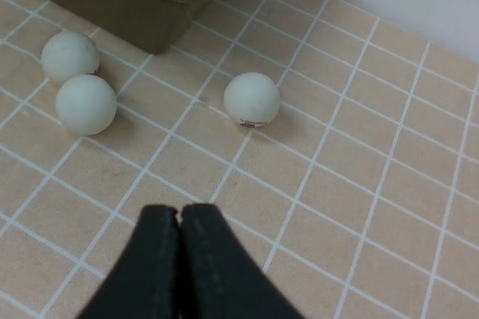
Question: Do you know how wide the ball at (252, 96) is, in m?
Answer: 0.039

